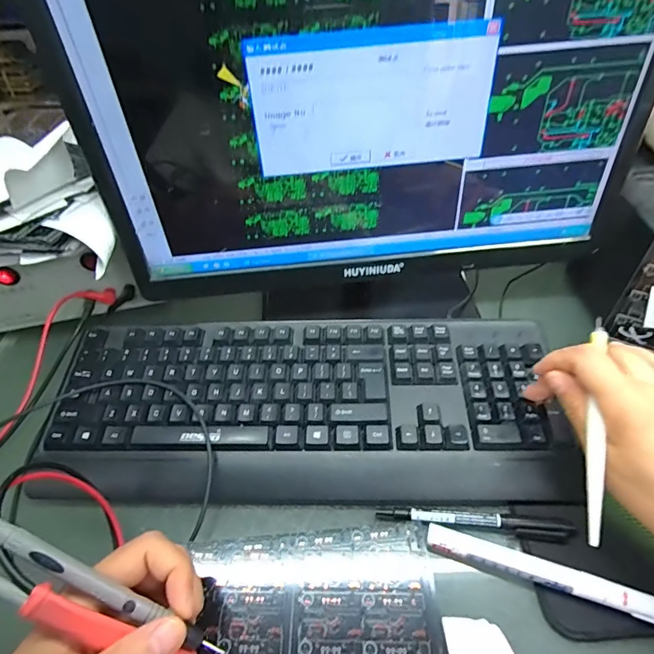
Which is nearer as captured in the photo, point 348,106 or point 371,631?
point 371,631

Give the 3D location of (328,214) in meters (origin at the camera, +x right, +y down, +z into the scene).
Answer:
(0.001, -0.098, 0.371)

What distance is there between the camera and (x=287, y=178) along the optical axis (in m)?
0.349

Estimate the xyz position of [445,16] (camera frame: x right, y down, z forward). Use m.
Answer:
(0.080, -0.209, 0.288)

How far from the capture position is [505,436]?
0.335 meters

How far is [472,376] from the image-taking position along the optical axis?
14.38 inches

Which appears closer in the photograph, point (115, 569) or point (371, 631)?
point (115, 569)

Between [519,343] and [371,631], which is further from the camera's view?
[519,343]

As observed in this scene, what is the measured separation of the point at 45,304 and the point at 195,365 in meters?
0.201

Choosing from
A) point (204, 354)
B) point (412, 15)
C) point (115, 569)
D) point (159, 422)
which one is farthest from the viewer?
point (204, 354)

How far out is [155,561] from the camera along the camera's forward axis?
0.223m

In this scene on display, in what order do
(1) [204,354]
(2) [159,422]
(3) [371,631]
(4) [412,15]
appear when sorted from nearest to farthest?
(3) [371,631], (4) [412,15], (2) [159,422], (1) [204,354]

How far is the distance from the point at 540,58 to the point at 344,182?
16.4 cm

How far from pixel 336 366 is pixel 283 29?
0.832ft

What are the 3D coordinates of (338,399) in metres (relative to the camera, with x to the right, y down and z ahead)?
(0.009, 0.061, 0.359)

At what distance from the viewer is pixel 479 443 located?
0.336m

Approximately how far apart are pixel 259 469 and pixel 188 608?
13.1cm

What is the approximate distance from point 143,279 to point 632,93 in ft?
1.422

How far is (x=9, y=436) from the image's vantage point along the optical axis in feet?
1.248

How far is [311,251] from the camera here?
0.394m

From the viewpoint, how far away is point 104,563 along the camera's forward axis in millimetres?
222

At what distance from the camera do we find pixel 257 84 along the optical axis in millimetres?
304

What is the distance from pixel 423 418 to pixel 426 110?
0.784 ft
